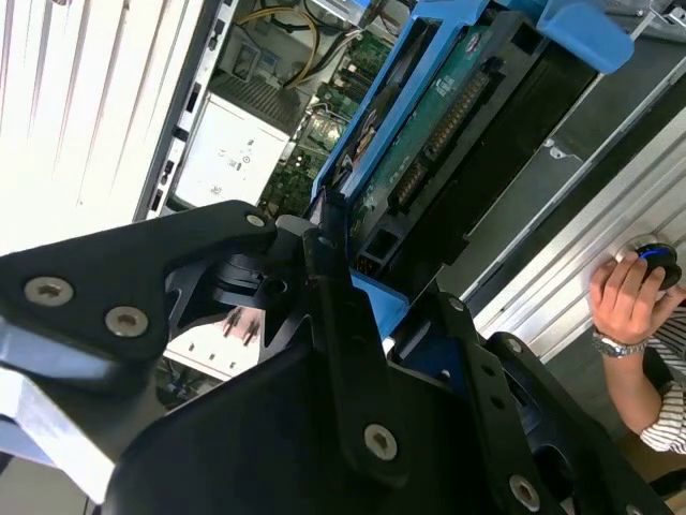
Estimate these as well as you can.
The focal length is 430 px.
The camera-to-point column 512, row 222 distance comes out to 0.439 metres.
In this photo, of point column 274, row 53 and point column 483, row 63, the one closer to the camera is point column 483, row 63.
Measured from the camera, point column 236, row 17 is 0.335 metres away.
